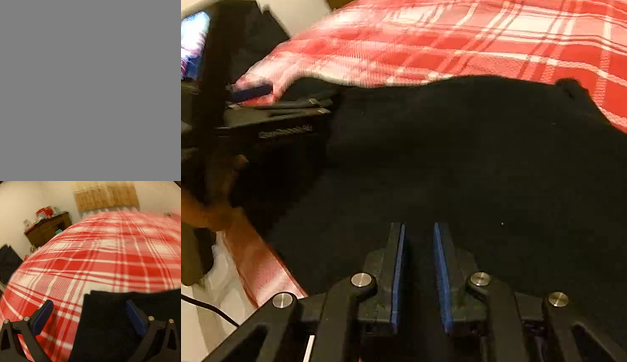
In the actual world, the spot at pixel (515, 111) is how far from the spot at pixel (401, 126)? A rough figure will do. -> Approx. 7 centimeters
I need to know which of the spot at pixel (338, 172) and the spot at pixel (239, 4) is farther from the camera. -> The spot at pixel (338, 172)
Give me the range from the camera to the spot at pixel (242, 72). A rough figure will do. -> Approx. 141 centimeters
Looking at this photo, what's the depth of the spot at pixel (372, 323)? A rough figure will do. -> Approx. 7 centimeters
Camera-to-spot at pixel (515, 111) range? A rough figure will do. -> Approx. 13 centimeters
From the camera's viewpoint, is the spot at pixel (401, 126) closer in than the spot at pixel (323, 154)? -> Yep
Work out how far the spot at pixel (372, 323) is from the spot at pixel (323, 154). A rough figure will do. -> Approx. 14 centimeters
